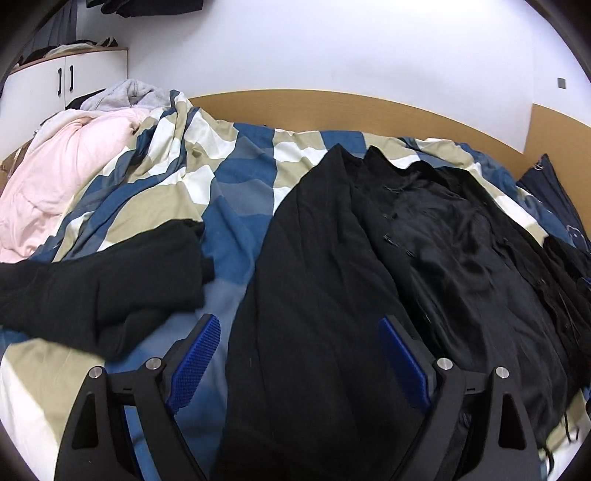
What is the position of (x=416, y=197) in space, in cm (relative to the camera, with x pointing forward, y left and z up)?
(42.6, -25.7, 12.0)

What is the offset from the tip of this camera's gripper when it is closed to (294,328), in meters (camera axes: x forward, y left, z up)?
(0.054, 0.001, -0.028)

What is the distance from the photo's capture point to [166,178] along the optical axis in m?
0.403

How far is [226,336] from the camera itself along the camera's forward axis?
0.186 m

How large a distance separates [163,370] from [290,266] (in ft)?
0.598

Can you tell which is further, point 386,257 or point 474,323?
point 386,257

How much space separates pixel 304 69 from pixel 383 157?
1.896ft

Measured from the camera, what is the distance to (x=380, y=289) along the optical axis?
0.680ft

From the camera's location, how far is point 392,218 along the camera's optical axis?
356 mm

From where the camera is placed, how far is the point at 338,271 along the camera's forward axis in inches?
9.70

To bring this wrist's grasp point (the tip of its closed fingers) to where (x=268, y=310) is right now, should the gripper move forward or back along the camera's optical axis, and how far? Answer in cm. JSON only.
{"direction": "forward", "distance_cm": 6.2}

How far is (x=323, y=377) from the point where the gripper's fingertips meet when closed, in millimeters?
60

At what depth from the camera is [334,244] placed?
0.914ft

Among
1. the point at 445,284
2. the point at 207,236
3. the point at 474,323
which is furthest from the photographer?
the point at 207,236

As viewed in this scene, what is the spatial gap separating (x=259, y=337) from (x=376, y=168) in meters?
0.461

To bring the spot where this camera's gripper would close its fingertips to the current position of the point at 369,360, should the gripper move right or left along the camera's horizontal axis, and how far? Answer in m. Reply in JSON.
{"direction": "right", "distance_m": 0.057}

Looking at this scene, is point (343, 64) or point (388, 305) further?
point (343, 64)

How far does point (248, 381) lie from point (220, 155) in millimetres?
606

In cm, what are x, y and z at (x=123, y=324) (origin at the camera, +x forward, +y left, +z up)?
(15.8, 16.0, -6.6)

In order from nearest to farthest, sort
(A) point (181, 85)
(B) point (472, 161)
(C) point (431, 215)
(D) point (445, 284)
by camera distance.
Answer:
(D) point (445, 284) < (C) point (431, 215) < (B) point (472, 161) < (A) point (181, 85)

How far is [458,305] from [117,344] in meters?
0.324

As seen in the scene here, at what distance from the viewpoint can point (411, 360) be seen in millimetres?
72

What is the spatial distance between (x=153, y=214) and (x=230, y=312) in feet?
0.811

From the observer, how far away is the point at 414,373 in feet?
0.220

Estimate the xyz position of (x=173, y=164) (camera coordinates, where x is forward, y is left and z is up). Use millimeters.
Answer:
(440, 285, 206)

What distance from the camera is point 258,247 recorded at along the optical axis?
0.289m

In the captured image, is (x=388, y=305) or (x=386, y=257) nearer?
(x=388, y=305)
